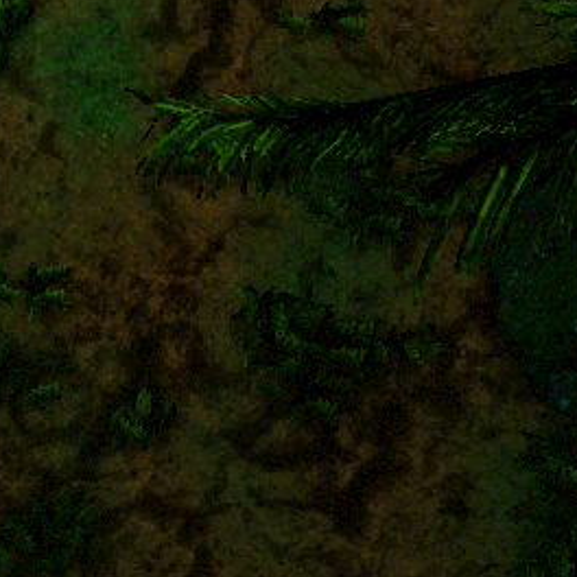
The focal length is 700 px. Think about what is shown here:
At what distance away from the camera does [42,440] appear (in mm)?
5603

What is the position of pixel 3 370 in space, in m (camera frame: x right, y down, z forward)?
(-2.54, 0.73, 5.81)

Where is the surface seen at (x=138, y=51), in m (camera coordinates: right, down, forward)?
(-1.46, -2.23, 6.62)

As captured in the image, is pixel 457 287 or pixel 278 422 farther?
pixel 457 287

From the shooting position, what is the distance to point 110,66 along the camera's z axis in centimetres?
652

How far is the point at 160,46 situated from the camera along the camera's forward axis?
6683mm

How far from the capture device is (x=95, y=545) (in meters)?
4.79

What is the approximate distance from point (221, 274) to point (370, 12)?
2880 millimetres

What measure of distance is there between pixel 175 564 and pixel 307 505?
1.11m

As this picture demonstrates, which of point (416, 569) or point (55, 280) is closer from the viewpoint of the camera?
point (416, 569)

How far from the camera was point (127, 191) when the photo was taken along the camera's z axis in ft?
21.0

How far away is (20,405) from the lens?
5632 millimetres

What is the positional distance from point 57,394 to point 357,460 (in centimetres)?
254

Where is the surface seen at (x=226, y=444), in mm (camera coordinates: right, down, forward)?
(-543, 1304, 5737)

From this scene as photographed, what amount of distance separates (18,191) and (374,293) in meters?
3.35

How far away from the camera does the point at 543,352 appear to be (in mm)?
5959

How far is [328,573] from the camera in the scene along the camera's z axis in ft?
15.6

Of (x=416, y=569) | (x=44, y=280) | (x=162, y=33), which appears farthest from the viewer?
(x=162, y=33)

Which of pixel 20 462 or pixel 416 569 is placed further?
pixel 20 462

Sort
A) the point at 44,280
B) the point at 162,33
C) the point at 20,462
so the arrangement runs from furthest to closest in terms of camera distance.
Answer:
the point at 162,33, the point at 44,280, the point at 20,462

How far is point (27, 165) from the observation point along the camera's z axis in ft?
20.4

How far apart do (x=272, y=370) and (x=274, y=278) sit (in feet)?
2.82

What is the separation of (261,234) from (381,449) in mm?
2201
